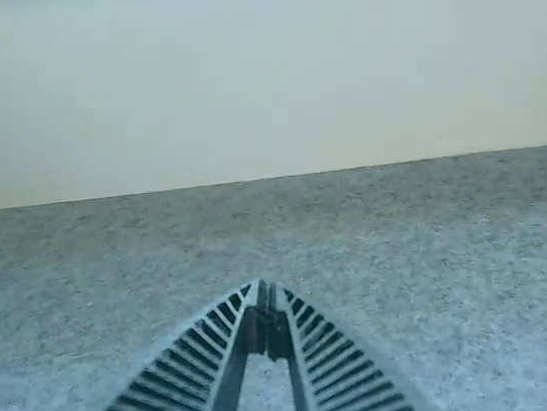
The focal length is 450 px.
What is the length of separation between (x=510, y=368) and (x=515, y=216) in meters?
0.15

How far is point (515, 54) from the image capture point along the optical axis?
1.315 ft

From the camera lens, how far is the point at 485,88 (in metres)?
0.42

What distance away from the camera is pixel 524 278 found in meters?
0.30

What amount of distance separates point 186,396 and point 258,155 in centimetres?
39.7

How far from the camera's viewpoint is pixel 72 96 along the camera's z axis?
1.537 feet

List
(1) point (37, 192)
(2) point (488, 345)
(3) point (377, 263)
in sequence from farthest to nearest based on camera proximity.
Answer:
(1) point (37, 192) > (3) point (377, 263) > (2) point (488, 345)

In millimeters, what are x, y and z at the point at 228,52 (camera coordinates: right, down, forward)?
(-42, -145, 433)

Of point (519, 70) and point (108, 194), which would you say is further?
point (108, 194)

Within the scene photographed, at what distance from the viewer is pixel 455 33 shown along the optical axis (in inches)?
15.72

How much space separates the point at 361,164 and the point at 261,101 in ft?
0.40

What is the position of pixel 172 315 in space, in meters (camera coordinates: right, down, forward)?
(-0.074, 0.081, 0.339)

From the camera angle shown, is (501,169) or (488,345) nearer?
(488,345)

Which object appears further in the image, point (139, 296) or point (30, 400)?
point (139, 296)

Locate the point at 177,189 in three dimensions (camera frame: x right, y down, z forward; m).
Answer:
(-0.109, -0.018, 0.525)

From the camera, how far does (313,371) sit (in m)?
0.09

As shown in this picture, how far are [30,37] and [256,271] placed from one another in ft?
1.02

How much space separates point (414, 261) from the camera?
13.42 inches

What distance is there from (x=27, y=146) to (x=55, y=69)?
9.4 cm

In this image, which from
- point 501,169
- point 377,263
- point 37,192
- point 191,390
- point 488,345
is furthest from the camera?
point 37,192

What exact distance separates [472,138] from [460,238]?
0.14 metres

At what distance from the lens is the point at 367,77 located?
427mm

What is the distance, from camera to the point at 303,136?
46.3cm
